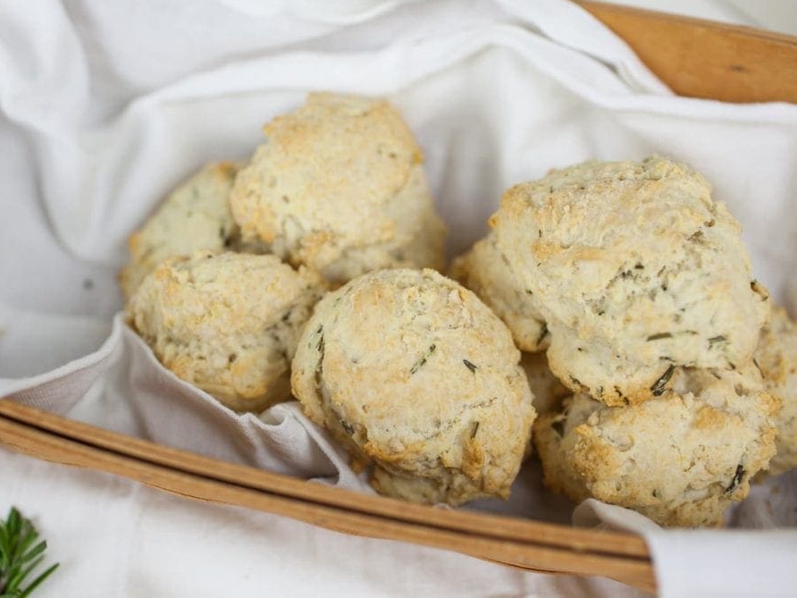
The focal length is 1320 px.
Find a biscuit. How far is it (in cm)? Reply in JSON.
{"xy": [633, 275], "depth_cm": 33.2}
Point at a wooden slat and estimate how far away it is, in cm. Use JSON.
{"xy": [325, 491], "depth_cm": 30.8}
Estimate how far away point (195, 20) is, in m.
0.426
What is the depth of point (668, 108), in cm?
39.5
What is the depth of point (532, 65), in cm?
41.6
